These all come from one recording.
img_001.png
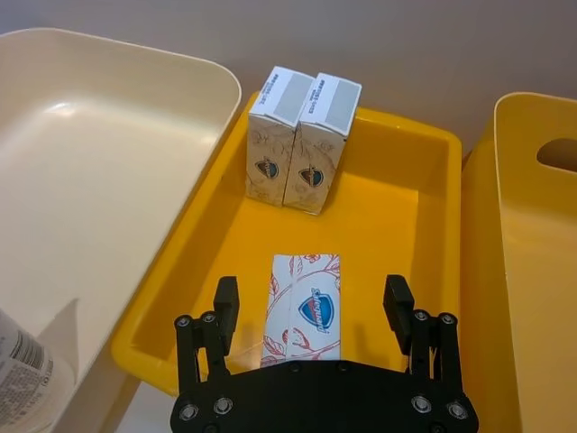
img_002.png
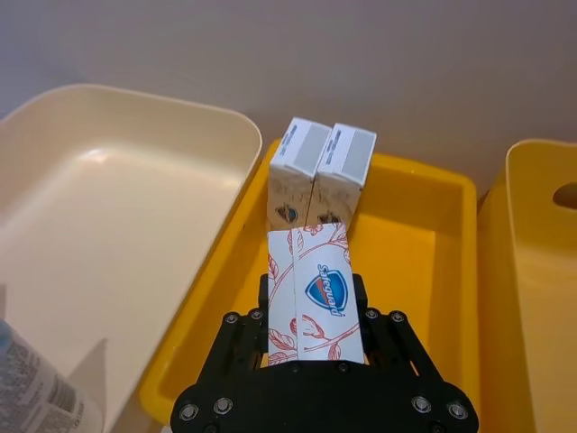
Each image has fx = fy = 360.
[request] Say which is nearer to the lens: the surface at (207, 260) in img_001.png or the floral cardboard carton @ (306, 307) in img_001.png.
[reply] the floral cardboard carton @ (306, 307) in img_001.png
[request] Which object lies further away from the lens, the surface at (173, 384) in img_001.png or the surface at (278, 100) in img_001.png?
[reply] the surface at (278, 100) in img_001.png
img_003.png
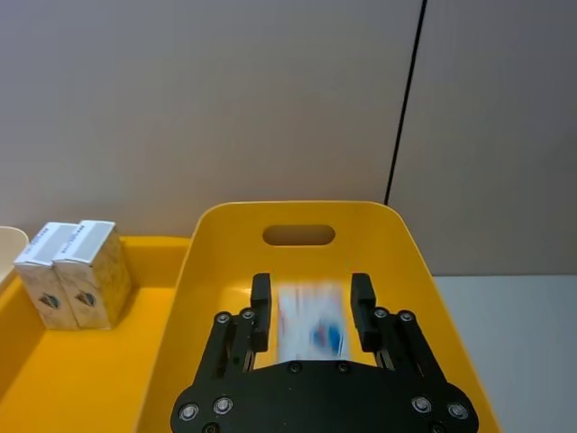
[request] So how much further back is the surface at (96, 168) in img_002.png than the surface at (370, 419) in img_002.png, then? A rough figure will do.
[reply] about 295 mm
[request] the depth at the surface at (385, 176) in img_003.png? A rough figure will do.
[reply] about 367 mm
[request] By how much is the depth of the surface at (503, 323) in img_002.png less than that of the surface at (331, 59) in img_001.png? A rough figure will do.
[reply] 97 mm
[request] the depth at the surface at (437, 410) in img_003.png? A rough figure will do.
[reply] about 108 mm
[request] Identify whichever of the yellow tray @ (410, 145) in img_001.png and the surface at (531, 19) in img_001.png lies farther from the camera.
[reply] the yellow tray @ (410, 145) in img_001.png
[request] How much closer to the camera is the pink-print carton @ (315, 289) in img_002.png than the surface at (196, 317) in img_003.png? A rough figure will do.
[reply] 180 mm
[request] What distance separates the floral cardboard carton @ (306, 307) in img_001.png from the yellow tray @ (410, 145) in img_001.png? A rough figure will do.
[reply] about 198 mm
